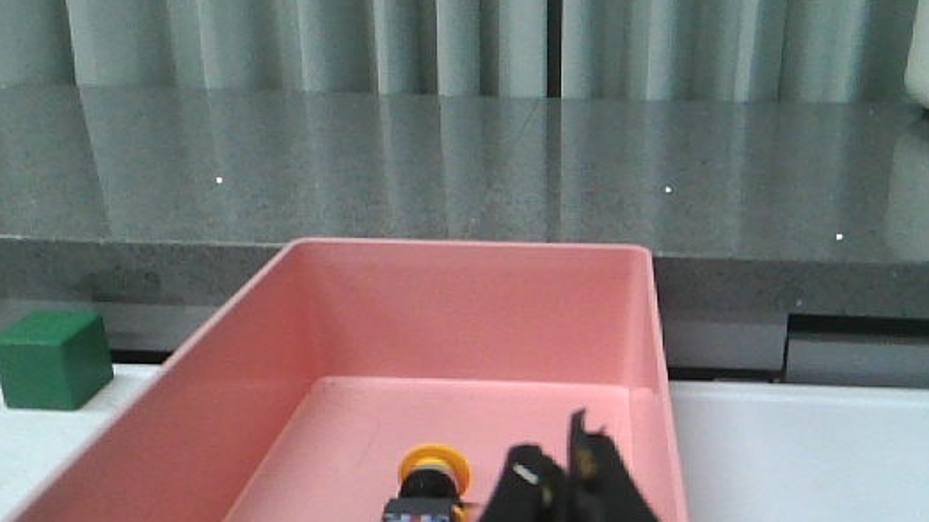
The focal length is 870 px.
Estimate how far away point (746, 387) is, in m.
0.608
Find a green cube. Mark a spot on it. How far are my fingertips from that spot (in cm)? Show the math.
Where the fingertips would meet: at (569, 508), depth ~ 11.7 cm
Green cube: at (52, 355), depth ~ 56.0 cm
Ahead = object depth - fingertip depth = 56.0 - 11.7 = 44.3 cm
Right of the fingertips ~ -31.7 cm
Down from the fingertips ~ 2.4 cm
Straight-line distance = sqrt(ahead**2 + right**2 + down**2) = sqrt(44.3**2 + (-31.7)**2 + 2.4**2) = 54.5 cm
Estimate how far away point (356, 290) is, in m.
0.587
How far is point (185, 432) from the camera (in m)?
0.425
